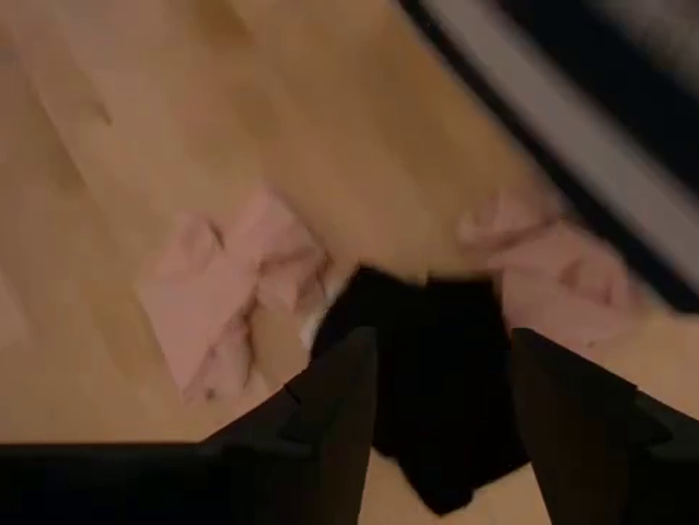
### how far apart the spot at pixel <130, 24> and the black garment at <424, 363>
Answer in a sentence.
Between the spot at pixel <130, 24> and the black garment at <424, 363>, the distance is 38.3 cm.

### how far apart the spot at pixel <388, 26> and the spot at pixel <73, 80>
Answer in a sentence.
Between the spot at pixel <388, 26> and the spot at pixel <73, 80>, the distance is 27.2 cm.

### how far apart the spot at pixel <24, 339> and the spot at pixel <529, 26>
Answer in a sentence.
Between the spot at pixel <24, 339> and the spot at pixel <529, 26>, the distance is 40.8 cm.

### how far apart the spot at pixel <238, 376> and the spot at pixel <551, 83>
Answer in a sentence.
Between the spot at pixel <238, 376> and the spot at pixel <551, 83>, the distance is 28.3 cm.

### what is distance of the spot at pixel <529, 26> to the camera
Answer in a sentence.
The distance between the lens and the spot at pixel <529, 26> is 20.4 cm.

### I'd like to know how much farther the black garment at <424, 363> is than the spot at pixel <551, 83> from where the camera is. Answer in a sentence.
The distance from the camera to the black garment at <424, 363> exceeds that to the spot at pixel <551, 83> by 11.7 cm.

